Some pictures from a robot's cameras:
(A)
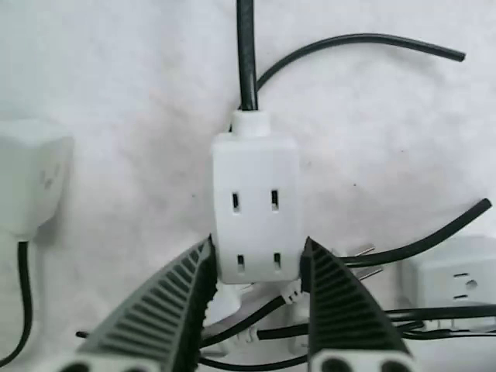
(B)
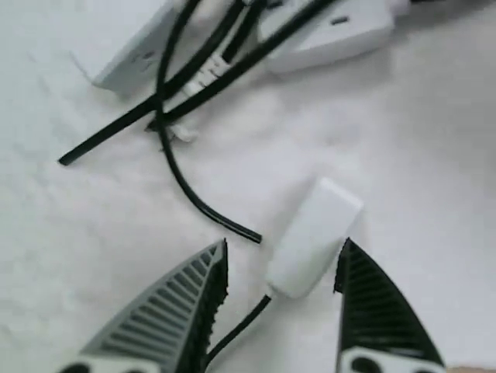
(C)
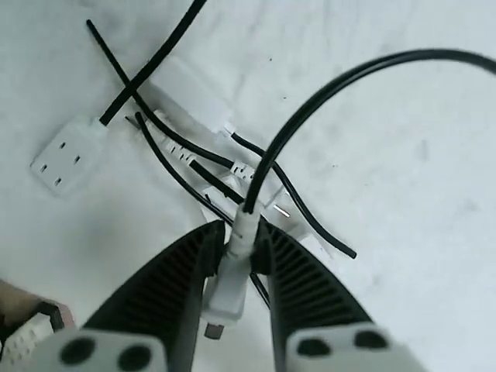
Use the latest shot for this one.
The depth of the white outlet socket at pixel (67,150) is two hundred thirty-seven millimetres.
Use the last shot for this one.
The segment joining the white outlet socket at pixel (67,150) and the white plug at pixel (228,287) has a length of one hundred seventy-two millimetres.
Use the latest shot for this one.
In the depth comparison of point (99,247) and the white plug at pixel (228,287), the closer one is the white plug at pixel (228,287).
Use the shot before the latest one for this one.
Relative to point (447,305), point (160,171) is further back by twenty-nine millimetres.
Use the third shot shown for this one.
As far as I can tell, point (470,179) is two hundred thirty-two millimetres from the camera.
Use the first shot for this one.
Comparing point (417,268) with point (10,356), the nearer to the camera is point (417,268).
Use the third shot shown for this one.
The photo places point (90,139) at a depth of two hundred thirty-five millimetres.
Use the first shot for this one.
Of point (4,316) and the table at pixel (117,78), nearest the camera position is the table at pixel (117,78).
